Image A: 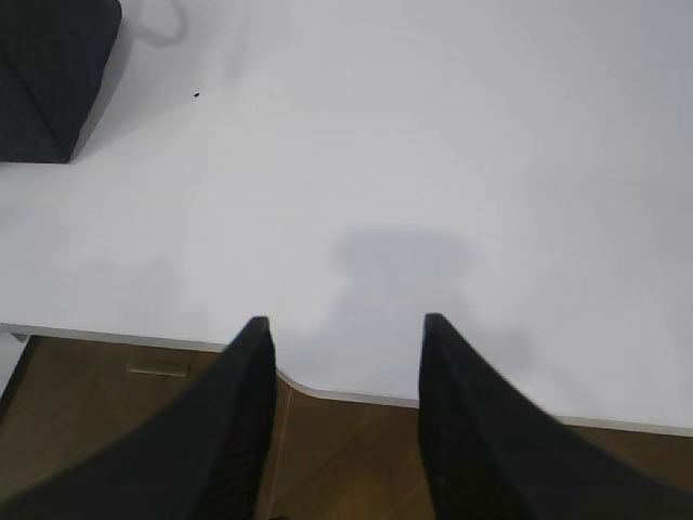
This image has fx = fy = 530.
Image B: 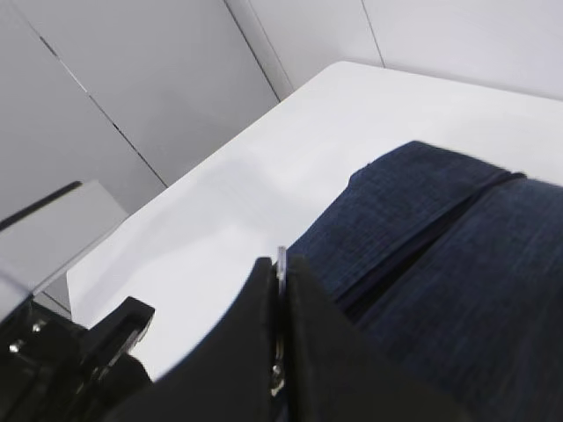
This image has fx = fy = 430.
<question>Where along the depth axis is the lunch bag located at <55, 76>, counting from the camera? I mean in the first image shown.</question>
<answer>Around 43.0 centimetres</answer>
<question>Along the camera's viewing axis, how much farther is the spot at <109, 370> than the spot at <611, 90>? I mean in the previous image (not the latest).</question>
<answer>Around 70.3 centimetres</answer>
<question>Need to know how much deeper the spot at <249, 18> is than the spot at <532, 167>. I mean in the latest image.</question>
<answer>Around 59.4 centimetres</answer>
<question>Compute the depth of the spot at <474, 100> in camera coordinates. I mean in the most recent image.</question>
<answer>Around 54.0 centimetres</answer>
